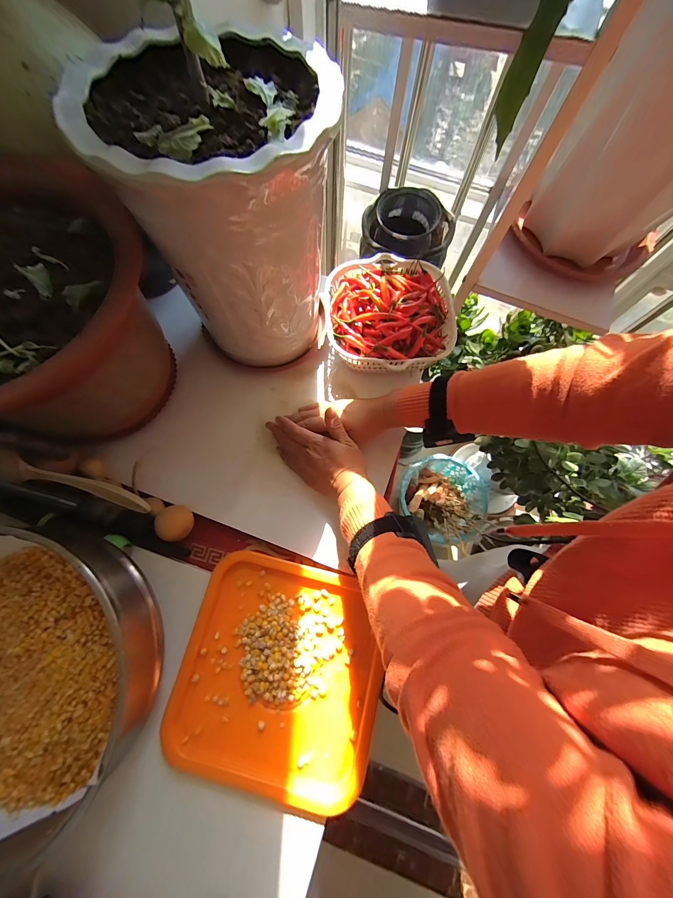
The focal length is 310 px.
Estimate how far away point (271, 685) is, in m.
0.379
